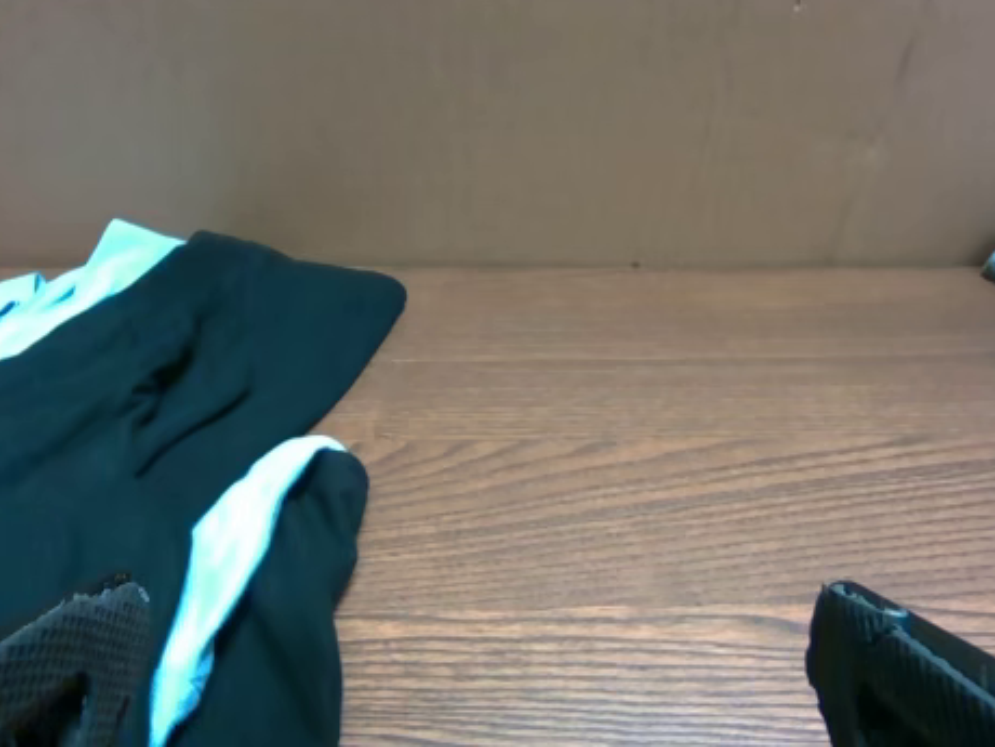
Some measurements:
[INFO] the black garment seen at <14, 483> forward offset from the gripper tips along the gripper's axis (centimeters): 19
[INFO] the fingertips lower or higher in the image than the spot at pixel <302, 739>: higher
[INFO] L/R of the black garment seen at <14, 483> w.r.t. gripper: left
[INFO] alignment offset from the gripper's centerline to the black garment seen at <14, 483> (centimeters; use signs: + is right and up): [-21, -12]
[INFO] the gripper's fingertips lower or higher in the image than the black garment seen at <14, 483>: lower
